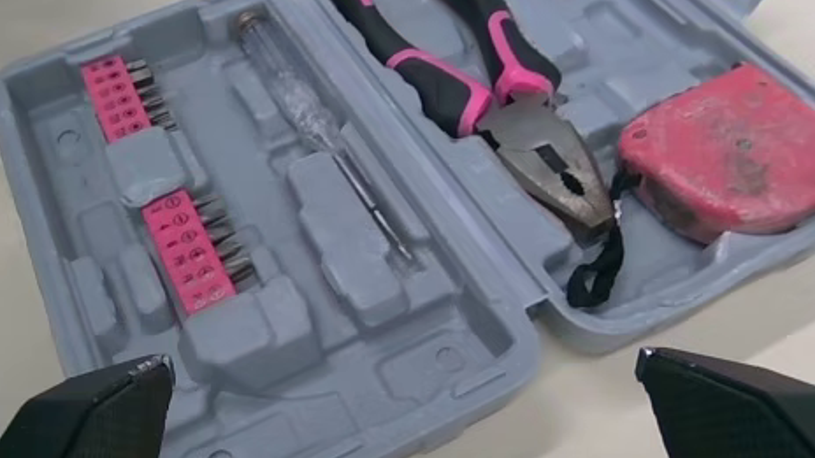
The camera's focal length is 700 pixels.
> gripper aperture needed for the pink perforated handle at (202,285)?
0.6 inches.
